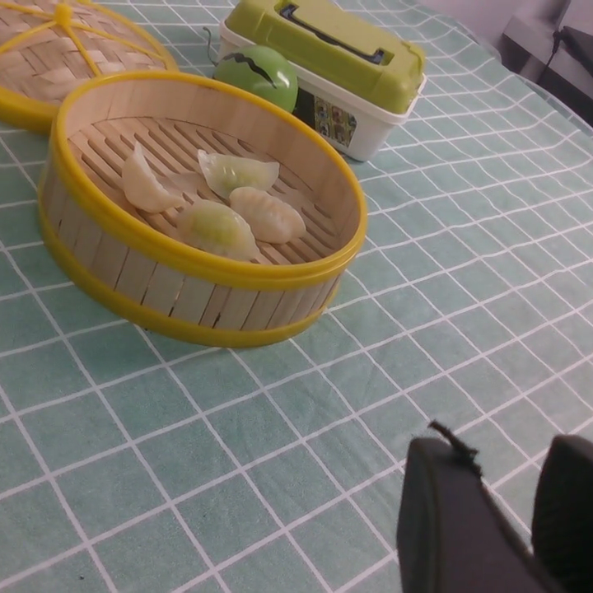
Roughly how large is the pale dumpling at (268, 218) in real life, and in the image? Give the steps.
Actual size ≈ 5.6 cm
Endpoints: (230, 195), (298, 237)
Size in pixels = √((298 − 230)² + (237 − 195)²) = 80 px
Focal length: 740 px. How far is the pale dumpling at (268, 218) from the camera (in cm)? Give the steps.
Distance = focal length × actual size ÷ size in pixels = 740 × 5.6 ÷ 80 = 51.8 cm
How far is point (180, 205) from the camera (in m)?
0.498
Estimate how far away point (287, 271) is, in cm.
44.0
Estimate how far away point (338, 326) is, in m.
0.521
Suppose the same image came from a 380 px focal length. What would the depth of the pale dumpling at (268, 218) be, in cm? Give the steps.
Distance = focal length × actual size ÷ size in pixels = 380 × 5.6 ÷ 80 = 26.6 cm
